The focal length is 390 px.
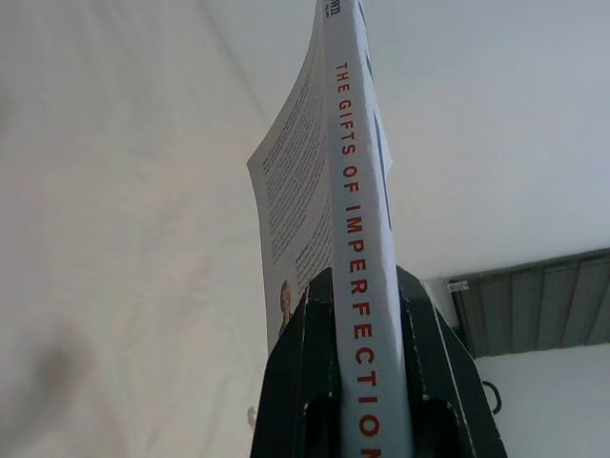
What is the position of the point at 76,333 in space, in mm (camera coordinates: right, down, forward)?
(-205, 92, 338)

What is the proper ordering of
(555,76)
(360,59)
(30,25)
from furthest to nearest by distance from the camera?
(555,76), (30,25), (360,59)

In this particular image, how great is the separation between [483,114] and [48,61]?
0.824 metres

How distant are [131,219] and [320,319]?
0.429 meters

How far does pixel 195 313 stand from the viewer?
51.2cm

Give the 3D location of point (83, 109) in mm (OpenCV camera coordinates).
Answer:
(-250, -131, 423)

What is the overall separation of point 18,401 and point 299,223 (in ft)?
0.886

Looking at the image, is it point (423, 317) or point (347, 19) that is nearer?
point (423, 317)

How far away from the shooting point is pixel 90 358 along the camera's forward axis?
0.343 metres

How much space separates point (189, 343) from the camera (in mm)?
480

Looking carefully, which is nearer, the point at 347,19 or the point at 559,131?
the point at 347,19

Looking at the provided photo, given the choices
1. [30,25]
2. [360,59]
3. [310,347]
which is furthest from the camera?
[30,25]

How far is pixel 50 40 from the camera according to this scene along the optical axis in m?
0.405

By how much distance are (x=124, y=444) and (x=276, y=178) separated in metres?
0.315

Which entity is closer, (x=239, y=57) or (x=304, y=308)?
(x=304, y=308)

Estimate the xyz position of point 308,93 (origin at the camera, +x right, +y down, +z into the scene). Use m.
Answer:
(-0.001, -0.058, 0.167)

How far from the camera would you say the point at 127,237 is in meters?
0.434

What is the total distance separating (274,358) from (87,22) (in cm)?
55.1

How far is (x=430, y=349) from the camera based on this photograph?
6.8 cm

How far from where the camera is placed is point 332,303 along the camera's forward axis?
3.00 inches

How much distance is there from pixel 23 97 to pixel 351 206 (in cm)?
40.5

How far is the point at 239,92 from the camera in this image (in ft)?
2.987

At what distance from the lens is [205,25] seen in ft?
2.688
